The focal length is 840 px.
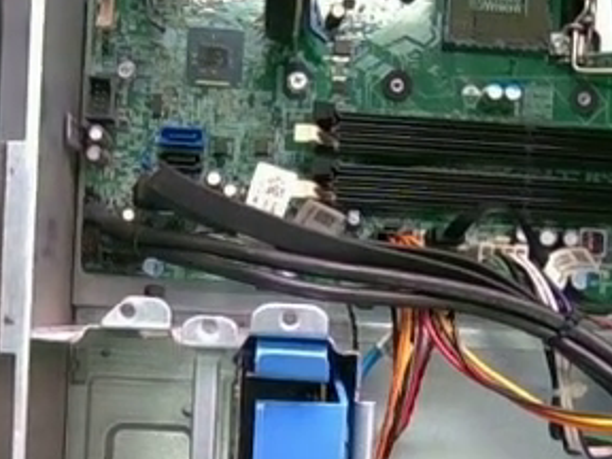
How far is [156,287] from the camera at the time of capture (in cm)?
32.7

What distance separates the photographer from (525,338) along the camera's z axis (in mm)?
344

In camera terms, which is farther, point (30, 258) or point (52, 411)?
point (52, 411)

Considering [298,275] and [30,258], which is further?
[298,275]

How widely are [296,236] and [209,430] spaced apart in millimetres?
87

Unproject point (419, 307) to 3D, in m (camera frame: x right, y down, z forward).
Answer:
(0.036, 0.025, 0.267)

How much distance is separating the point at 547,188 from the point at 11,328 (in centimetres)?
22.6

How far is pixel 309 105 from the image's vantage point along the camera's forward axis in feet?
1.10

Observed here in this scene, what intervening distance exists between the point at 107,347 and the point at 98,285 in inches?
1.06

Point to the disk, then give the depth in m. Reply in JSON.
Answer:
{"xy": [300, 449], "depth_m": 0.184}

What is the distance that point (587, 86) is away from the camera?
13.59 inches

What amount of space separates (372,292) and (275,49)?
0.12m

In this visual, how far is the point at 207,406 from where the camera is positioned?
18.8 centimetres

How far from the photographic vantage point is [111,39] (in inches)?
13.16

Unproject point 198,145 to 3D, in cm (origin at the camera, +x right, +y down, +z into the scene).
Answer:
(-4.1, -3.1, 32.5)

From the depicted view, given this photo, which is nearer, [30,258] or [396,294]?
[30,258]

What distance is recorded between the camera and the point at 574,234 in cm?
32.7

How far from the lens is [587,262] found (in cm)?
31.9
